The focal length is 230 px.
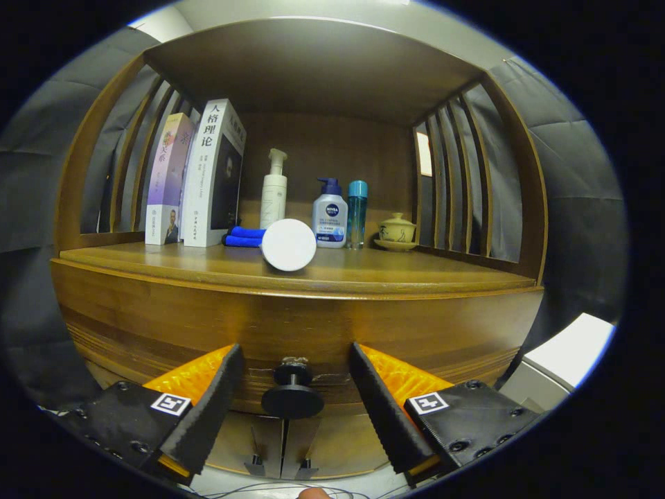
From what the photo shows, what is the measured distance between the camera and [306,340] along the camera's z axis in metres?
0.137

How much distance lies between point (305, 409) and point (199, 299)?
104 millimetres

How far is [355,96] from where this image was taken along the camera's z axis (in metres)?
0.402

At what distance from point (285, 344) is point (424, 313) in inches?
3.92

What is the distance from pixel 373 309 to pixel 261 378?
9.9 centimetres

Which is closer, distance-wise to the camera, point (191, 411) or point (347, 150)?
point (191, 411)

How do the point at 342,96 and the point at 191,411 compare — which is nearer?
the point at 191,411

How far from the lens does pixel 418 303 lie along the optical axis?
0.477 feet

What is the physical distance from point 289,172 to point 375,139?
0.259 m

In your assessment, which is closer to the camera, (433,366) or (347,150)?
(433,366)

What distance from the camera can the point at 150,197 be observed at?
0.874ft

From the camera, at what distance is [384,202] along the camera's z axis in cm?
56.0

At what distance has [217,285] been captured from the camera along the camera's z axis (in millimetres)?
128

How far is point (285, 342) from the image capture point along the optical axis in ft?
0.443

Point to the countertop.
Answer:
(406, 274)

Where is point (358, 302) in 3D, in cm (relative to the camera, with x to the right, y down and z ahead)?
(1.7, 3.8, 13.9)

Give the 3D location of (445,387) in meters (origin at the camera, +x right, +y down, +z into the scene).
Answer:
(0.059, 0.076, 0.081)

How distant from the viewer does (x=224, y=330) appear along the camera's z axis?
0.129 m
